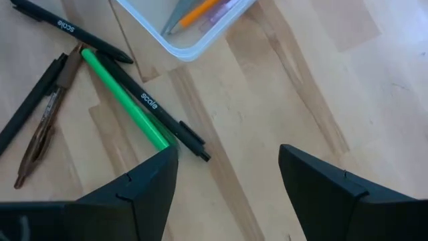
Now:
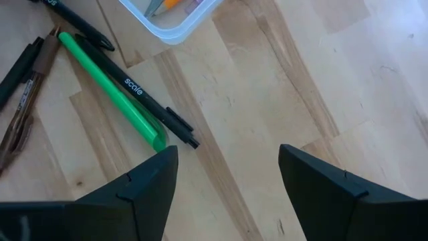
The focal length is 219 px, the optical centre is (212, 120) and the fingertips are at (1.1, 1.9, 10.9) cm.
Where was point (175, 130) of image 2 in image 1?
[188, 142]
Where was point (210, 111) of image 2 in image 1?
[221, 125]
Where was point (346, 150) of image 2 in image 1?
[356, 167]
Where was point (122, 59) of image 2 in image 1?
[139, 75]
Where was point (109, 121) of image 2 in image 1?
[125, 133]
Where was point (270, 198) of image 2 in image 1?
[279, 212]
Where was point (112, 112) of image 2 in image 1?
[128, 124]
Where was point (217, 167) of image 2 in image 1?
[227, 180]
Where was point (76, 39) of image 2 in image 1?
[97, 55]
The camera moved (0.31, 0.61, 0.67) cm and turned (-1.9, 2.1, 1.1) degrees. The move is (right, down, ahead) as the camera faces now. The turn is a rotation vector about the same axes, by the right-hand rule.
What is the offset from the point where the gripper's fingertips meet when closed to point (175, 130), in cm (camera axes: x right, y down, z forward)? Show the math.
Match in image 1: (188, 142)
Lens distortion: small
Corrected for the turn = (188, 142) rotated by (1.9, -2.1, -1.1) degrees = (180, 135)
Parallax in x = 180 − 175 = 5 px, too small to triangulate
Depth by eye ≈ 18.4 cm
Right of the camera = (x − centre x) × depth ÷ focal length = (175 − 212) × 18.4 ÷ 219 = -3.1 cm
Down from the camera = (y − centre y) × depth ÷ focal length = (130 − 120) × 18.4 ÷ 219 = 0.8 cm
Offset = (right, down, depth) − fingertips = (-3.1, 0.8, 18.4) − (1.1, 1.9, 10.9) = (-4.2, -1.1, 7.5) cm
Is that point where the fingertips would close? no
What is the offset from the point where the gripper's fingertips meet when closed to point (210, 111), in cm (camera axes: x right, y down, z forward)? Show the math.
Match in image 1: (221, 125)
Lens distortion: small
Corrected for the turn = (221, 125) rotated by (1.9, -2.1, -1.1) degrees = (213, 118)
Parallax in y = 118 − 111 = 7 px, too small to triangulate
Depth by eye ≈ 18.9 cm
Right of the camera = (x − centre x) × depth ÷ focal length = (210 − 212) × 18.9 ÷ 219 = -0.2 cm
Down from the camera = (y − centre y) × depth ÷ focal length = (111 − 120) × 18.9 ÷ 219 = -0.8 cm
Offset = (right, down, depth) − fingertips = (-0.2, -0.8, 18.9) − (1.1, 1.9, 10.9) = (-1.3, -2.7, 8.0) cm
Is that point where the fingertips would close? no
